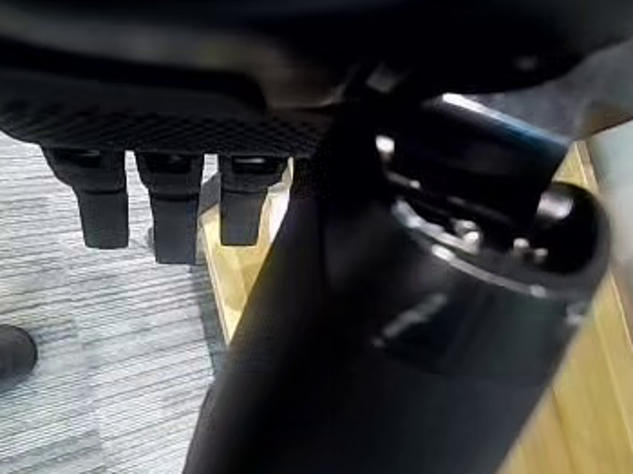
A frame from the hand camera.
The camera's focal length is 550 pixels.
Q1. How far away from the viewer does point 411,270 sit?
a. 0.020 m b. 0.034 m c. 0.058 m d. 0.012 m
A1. c

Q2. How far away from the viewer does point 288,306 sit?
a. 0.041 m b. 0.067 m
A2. b

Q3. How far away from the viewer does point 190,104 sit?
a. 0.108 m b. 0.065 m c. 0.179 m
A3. b

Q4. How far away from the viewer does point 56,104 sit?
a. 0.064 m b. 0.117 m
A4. a

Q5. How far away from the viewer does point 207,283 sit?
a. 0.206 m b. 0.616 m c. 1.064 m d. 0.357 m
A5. b

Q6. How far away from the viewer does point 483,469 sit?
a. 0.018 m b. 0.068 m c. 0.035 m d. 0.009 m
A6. b

